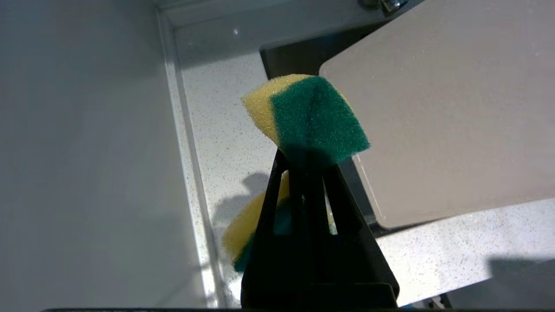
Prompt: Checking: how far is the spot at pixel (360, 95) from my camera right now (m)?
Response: Close to 0.307 m.

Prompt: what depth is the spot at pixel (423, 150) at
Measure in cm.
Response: 27.7 cm or so.

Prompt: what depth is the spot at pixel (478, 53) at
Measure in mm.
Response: It's roughly 243 mm from the lens.

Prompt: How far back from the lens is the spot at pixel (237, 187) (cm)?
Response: It's 46.7 cm away.

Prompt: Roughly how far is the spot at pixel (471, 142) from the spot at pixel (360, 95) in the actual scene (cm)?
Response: Around 11.6 cm.

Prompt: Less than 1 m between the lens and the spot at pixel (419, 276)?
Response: Yes

